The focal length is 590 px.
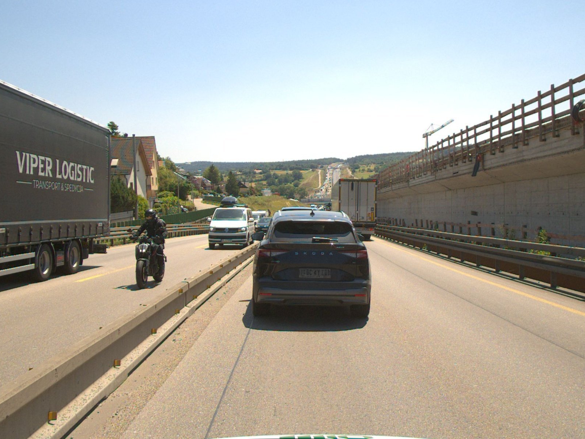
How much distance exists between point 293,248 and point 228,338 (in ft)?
5.01

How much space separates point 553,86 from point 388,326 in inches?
593

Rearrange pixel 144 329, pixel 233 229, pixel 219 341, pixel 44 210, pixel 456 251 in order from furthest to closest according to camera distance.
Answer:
pixel 233 229 > pixel 456 251 > pixel 44 210 > pixel 219 341 > pixel 144 329

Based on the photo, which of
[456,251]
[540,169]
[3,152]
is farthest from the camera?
[456,251]

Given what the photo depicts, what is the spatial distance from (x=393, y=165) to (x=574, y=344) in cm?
4923

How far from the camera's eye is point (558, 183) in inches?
891

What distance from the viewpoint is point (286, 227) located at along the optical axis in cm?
843

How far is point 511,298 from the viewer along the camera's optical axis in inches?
449

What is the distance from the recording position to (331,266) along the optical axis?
26.8 ft

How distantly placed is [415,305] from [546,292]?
12.3ft

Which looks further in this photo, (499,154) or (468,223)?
(468,223)

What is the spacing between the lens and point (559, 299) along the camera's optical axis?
1153cm

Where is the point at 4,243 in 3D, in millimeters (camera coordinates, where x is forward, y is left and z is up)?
(11626, 5655, -441)

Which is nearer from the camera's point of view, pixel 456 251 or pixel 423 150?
pixel 456 251

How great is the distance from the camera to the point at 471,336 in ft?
25.4

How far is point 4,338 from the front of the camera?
7.37 m

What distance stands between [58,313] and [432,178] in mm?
32901

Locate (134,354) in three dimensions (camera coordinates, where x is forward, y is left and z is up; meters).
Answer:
(6.10, 1.63, -1.33)

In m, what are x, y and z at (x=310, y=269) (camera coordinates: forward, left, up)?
(8.20, -0.25, -0.65)

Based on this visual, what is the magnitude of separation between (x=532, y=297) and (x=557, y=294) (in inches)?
33.6

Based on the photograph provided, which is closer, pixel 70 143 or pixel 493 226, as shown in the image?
pixel 70 143

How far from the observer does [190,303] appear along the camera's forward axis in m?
9.45

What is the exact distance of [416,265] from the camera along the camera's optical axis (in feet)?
63.2
